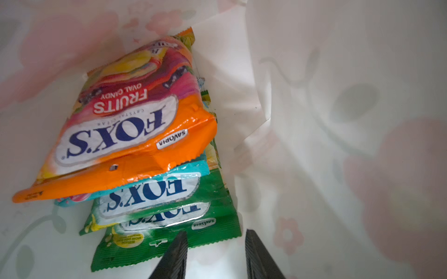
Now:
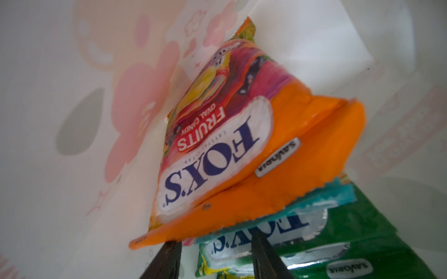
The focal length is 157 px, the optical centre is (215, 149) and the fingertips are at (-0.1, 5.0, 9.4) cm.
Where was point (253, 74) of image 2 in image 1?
[177, 77]
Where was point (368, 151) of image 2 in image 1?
[239, 157]
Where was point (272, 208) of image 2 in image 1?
[161, 170]
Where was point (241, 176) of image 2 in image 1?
[146, 146]
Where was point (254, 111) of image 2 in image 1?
[168, 103]
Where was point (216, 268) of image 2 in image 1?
[104, 224]
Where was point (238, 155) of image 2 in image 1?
[148, 131]
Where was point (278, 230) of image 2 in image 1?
[165, 194]
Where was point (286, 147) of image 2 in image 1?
[180, 133]
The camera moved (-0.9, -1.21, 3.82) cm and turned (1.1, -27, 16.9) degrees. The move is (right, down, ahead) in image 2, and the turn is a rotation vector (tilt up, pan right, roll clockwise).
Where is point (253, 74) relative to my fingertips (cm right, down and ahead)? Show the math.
In image 1: (177, 77)
Lens distortion: small
Without the rotation = (177, 77) rotated by (-1.1, 27, -16.9) degrees = (233, 86)
Disparity in x = 233 - 253 = -20 px
Pixels from centre = 233 - 215 = 18 px
Depth = (focal length * move right - pixels from centre * move ahead) / disparity = (157 * (-0.9) - 18 * 3.82) / (-20) = (-141.3 - 68.76) / (-20) = -210.06 / (-20) = 10.5 cm
Right of the camera ~ 2.6 cm
Down from the camera ~ -4.7 cm
From the fingertips = (right, down, depth) - fingertips = (2.6, -4.7, 10.5) - (-0.1, 5.0, 9.4) = (2.7, -9.7, 1.1) cm
Between the fingers? no
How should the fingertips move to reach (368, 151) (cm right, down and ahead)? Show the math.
In image 1: (239, 157)
Lens distortion: small
Without the rotation = (239, 157) rotated by (-1.1, 27, -16.9) degrees = (329, 141)
Disparity in x = 329 - 368 = -39 px
Pixels from centre = 329 - 215 = 114 px
Depth = (focal length * move right - pixels from centre * move ahead) / disparity = (157 * (-0.9) - 114 * 3.82) / (-39) = (-141.3 - 435.48) / (-39) = -576.78 / (-39) = 14.8 cm
Right of the camera = (x - centre x) * depth / focal length = (368 - 215) * 14.8 / 157 = 14.4 cm
Down from the camera = (y - centre y) * depth / focal length = (151 - 149) * 14.8 / 157 = 0.2 cm
From the fingertips = (right, down, depth) - fingertips = (14.4, 0.2, 14.8) - (-0.1, 5.0, 9.4) = (14.5, -4.8, 5.4) cm
Between the fingers? no
